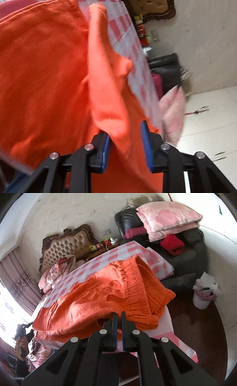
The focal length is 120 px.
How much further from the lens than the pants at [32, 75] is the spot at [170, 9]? 99.3 centimeters
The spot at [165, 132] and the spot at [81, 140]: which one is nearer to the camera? The spot at [81, 140]
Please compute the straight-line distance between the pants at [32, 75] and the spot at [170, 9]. 160.8 centimeters
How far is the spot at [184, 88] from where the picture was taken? 147.4 centimeters
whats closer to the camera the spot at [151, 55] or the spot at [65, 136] The spot at [65, 136]
